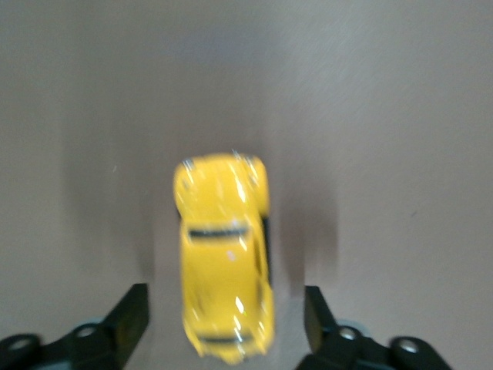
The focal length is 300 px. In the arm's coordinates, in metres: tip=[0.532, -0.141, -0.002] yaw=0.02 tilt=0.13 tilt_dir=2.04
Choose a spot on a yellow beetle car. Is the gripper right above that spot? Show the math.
Yellow beetle car: at (221, 189)
Going straight down, the gripper lands at: (228, 294)
Offset right in the image ≈ 0.002 m
Offset up in the image ≈ 0.059 m
Image right, in the arm's axes = (cos(yaw), sin(yaw)) = (cos(0.02), sin(0.02)) = (1.000, 0.020)
Image up, in the arm's axes = (-sin(yaw), cos(yaw)) = (-0.020, 1.000)
Move = offset right · image right + offset up · image up = 0.002 · (1.000, 0.020) + 0.059 · (-0.020, 1.000) = (0.001, 0.059) m
Goal = tip + move = (0.532, -0.141) + (0.001, 0.059) = (0.533, -0.082) m
Length of the move = √(0.001² + 0.059²) = 0.059 m
Lined up (within 0.02 m)? 0.059 ≥ 0.02, so no
